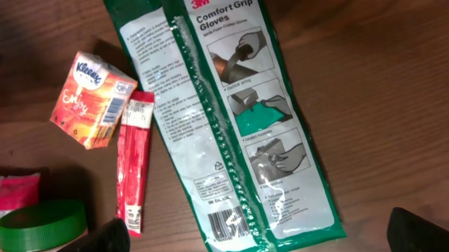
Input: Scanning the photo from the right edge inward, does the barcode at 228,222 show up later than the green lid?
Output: No.
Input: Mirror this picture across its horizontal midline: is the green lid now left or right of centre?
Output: Left.
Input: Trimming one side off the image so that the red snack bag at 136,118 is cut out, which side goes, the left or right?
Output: Left.
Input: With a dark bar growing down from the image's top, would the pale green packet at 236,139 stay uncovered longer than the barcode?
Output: No.
